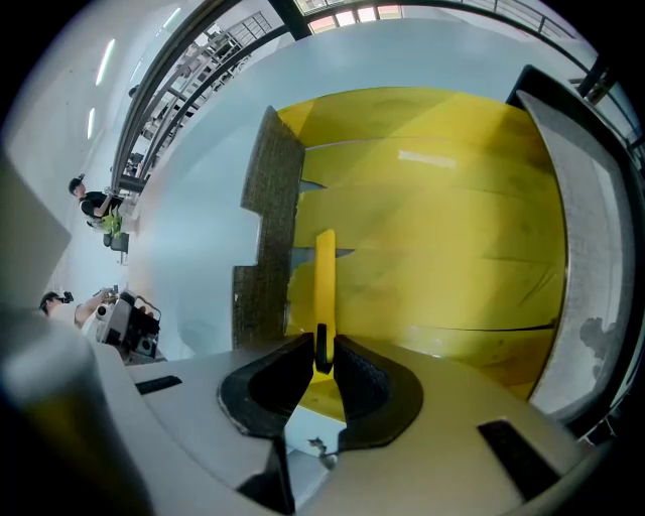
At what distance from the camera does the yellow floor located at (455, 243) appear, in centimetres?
approx. 8.1 centimetres

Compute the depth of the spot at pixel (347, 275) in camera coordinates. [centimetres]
approx. 10.6 centimetres

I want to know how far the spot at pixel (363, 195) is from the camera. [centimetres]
approx. 10.4 centimetres

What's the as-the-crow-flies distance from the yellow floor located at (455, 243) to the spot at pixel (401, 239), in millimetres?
approx. 36 millimetres

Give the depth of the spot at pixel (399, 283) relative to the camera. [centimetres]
approx. 9.4 centimetres

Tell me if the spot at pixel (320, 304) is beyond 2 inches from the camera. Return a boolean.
true

